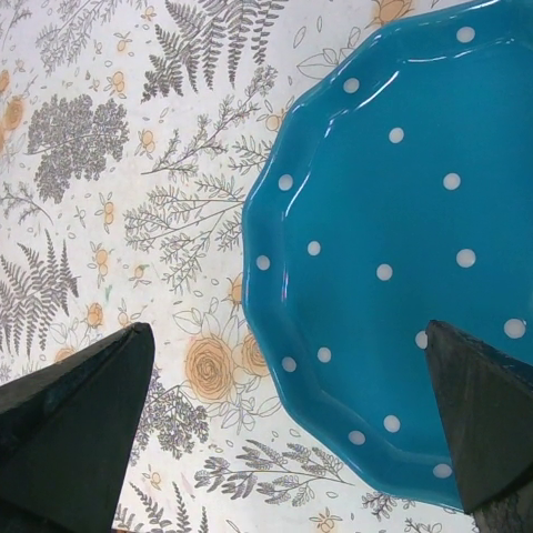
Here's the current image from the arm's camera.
### The gripper needs to line up with the blue dotted plate located at column 504, row 200; what side-to-side move does that take? Use a full sentence.
I need to move sideways to line up with the blue dotted plate located at column 504, row 200, and the move is 8.5 cm to the right.

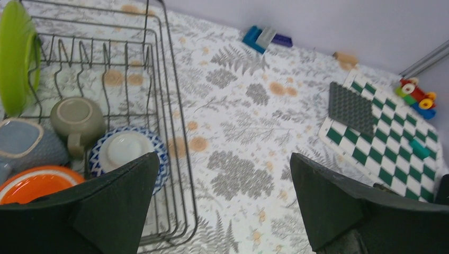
### The gripper needs to line up with the pale blue-grey mug located at column 23, row 143; what side-to-side move does that take? Use a full sentence.
I need to move sideways to line up with the pale blue-grey mug located at column 23, row 143, and the move is 20.4 cm to the left.

